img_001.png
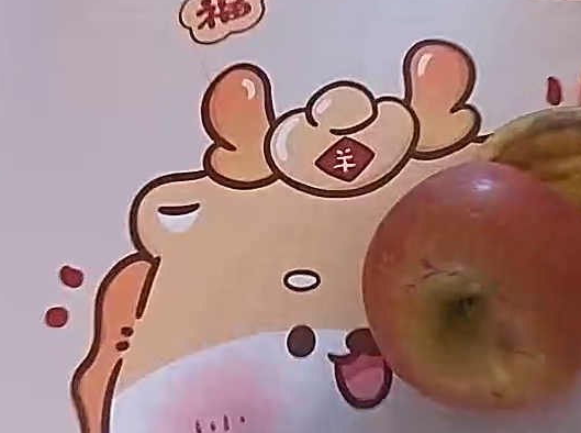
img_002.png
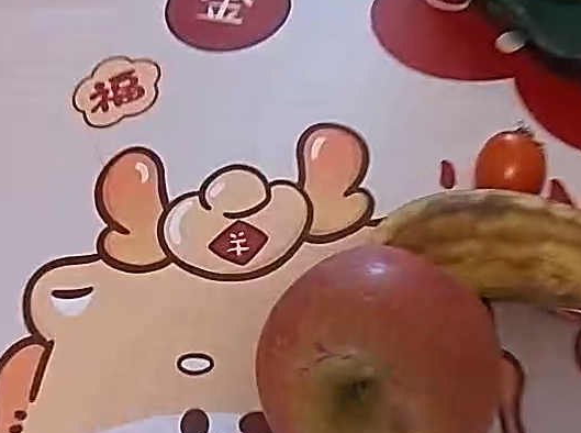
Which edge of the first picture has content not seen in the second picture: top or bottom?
Bottom.
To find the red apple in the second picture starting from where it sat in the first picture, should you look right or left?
Left.
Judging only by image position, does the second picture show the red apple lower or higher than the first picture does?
Lower.
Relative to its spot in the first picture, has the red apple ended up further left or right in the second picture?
Left.
